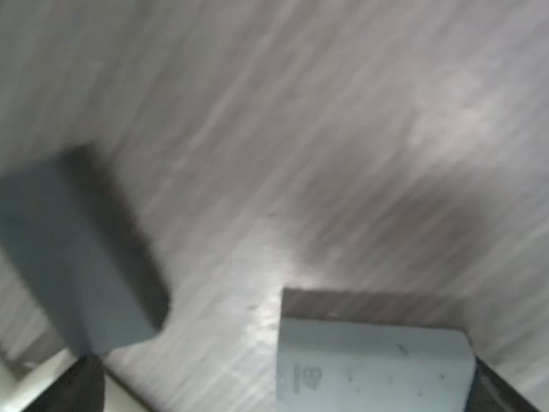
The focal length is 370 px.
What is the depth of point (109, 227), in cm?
8.3
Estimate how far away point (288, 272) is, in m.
0.087
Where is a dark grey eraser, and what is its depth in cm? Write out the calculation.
Location: (64, 233)
Edge pixels: (26, 284), (131, 219)
Span in pixels = √((131 - 26)² + (284 - 219)²) = 123 px
Real span ≈ 2.8 cm
Depth = focal length · real span / span in pixels = 370 · 2.8 / 123 = 8.4 cm
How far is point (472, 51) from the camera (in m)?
0.066
